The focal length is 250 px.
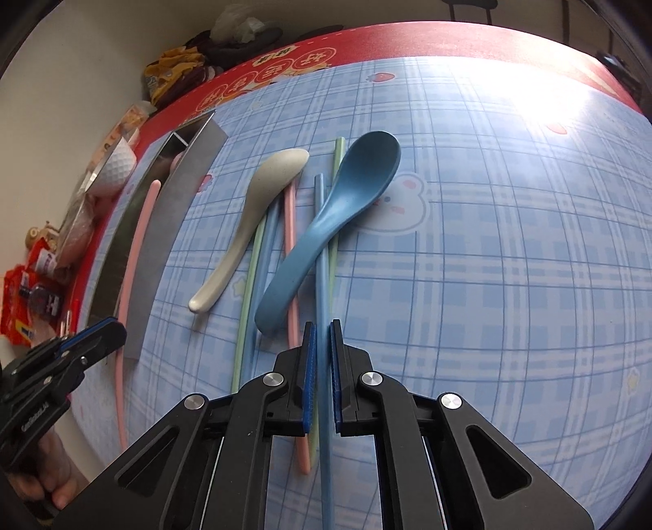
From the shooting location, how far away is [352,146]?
0.155 metres

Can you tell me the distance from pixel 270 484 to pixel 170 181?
25.7cm

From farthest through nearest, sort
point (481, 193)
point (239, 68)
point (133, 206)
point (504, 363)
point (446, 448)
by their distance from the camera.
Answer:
point (239, 68), point (133, 206), point (481, 193), point (504, 363), point (446, 448)

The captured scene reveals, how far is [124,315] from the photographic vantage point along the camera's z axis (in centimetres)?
12.9

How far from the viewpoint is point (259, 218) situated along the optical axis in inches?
6.80

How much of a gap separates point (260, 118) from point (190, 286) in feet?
0.661

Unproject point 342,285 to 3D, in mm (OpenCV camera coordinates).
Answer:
(12, 8, 141)

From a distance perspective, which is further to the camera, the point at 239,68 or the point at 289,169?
the point at 239,68

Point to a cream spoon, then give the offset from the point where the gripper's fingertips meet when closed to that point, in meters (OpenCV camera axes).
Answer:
[253, 212], offset (-0.050, -0.078, 0.042)

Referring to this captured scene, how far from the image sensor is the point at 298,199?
0.175 meters

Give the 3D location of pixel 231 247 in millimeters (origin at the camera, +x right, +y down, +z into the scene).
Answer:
(-65, -17, 175)

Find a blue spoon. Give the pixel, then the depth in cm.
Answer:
[351, 184], 14.9 cm

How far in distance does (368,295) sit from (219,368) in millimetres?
109

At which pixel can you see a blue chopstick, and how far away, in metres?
[322,253], 0.141 metres

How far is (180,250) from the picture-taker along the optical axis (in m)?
0.210

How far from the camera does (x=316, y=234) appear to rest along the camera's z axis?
13.7 centimetres

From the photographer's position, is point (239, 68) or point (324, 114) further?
point (239, 68)

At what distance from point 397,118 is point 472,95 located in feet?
0.272

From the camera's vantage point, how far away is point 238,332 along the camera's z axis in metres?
0.155

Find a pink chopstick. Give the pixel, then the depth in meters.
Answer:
[290, 228], 0.160 meters

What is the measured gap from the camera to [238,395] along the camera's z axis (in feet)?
0.228
